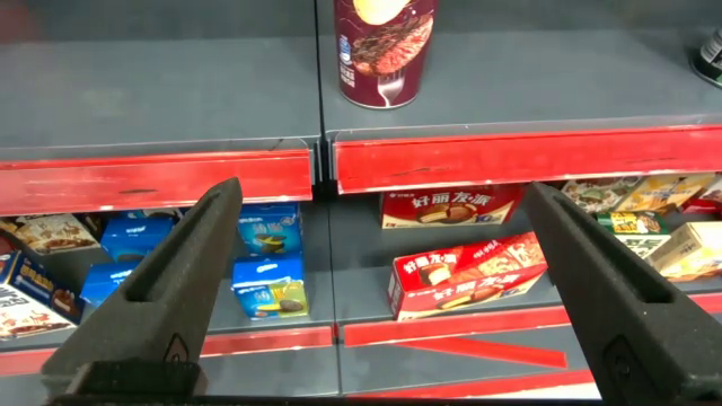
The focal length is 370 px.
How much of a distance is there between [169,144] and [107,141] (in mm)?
46

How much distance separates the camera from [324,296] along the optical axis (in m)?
0.548

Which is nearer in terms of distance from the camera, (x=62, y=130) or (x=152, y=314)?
(x=152, y=314)

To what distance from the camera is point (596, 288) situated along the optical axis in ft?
0.287

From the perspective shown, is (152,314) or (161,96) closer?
(152,314)

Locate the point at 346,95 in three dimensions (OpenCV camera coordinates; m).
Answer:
(-0.009, -0.079, 0.275)

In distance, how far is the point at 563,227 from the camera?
101mm

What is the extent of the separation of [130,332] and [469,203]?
1.830ft

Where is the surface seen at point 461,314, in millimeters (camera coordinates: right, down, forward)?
(153, 167, 548)

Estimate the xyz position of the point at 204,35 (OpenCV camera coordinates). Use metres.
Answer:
(-0.141, -0.152, 0.340)

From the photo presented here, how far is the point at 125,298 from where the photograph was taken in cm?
7.6

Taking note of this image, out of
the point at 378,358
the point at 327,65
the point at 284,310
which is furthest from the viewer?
the point at 378,358

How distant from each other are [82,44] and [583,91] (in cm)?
42.1

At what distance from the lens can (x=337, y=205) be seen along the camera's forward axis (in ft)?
2.101

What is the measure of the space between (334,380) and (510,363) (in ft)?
1.276

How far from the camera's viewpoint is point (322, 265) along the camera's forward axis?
0.576 metres

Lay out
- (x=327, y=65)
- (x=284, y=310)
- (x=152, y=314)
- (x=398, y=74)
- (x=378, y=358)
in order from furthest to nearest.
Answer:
1. (x=378, y=358)
2. (x=284, y=310)
3. (x=327, y=65)
4. (x=398, y=74)
5. (x=152, y=314)

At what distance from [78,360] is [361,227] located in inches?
21.91

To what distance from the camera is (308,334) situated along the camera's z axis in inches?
20.64

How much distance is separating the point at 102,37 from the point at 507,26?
368 mm

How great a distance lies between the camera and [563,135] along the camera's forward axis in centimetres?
26.7

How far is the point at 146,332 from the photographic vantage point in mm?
69
